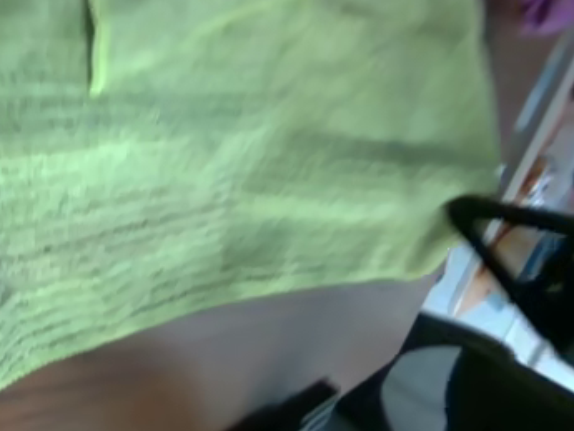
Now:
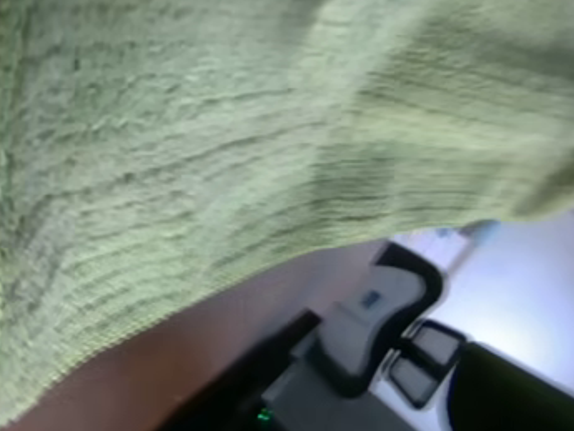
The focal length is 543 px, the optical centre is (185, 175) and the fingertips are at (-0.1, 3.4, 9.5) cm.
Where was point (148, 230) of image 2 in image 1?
[71, 281]
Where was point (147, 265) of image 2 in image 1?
[78, 305]
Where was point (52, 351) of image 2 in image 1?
[17, 355]
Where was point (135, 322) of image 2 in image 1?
[77, 344]
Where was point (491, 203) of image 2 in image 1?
[382, 263]
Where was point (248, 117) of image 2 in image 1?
[134, 210]
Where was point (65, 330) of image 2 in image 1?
[24, 343]
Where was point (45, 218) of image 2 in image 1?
out of view
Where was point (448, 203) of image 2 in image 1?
[341, 264]
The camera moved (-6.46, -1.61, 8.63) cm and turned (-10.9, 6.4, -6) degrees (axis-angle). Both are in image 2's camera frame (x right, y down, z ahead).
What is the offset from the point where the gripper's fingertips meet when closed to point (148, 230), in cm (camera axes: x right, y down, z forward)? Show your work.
In image 1: (71, 281)
Lens distortion: small
Corrected for the turn = (71, 281) rotated by (10.9, -6.4, 6) degrees = (3, 162)
Shift in x = 3 - 148 = -145 px
Pixels from centre = 3 - 185 = -182 px
Depth = (focal length · move right - pixels from centre · move ahead) / shift = (543 · (-6.46) - (-182) · 8.63) / (-145) = (-3507.78 - (-1570.66)) / (-145) = -1937.12 / (-145) = 13.4 cm
Right of the camera = (x - centre x) · depth / focal length = (148 - 185) · 13.4 / 543 = -0.9 cm
Down from the camera = (y - centre y) · depth / focal length = (230 - 175) · 13.4 / 543 = 1.4 cm
Offset = (right, down, depth) - fingertips = (-0.9, 1.4, 13.4) - (-0.1, 3.4, 9.5) = (-0.8, -2.0, 3.9) cm
If I closed now, would that point be between the fingertips? no
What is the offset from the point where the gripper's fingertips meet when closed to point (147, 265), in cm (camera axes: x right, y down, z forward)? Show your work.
In image 1: (78, 305)
Lens distortion: small
Corrected for the turn = (78, 305) rotated by (10.9, -6.4, 6) degrees = (9, 187)
Shift in x = 9 - 147 = -138 px
Pixels from centre = 9 - 185 = -176 px
Depth = (focal length · move right - pixels from centre · move ahead) / shift = (543 · (-6.46) - (-176) · 8.63) / (-138) = (-3507.78 - (-1518.88)) / (-138) = -1988.9 / (-138) = 14.4 cm
Right of the camera = (x - centre x) · depth / focal length = (147 - 185) · 14.4 / 543 = -1.0 cm
Down from the camera = (y - centre y) · depth / focal length = (265 - 175) · 14.4 / 543 = 2.4 cm
Offset = (right, down, depth) - fingertips = (-1.0, 2.4, 14.4) - (-0.1, 3.4, 9.5) = (-0.9, -1.0, 4.9) cm
If I closed now, would that point be between the fingertips? no
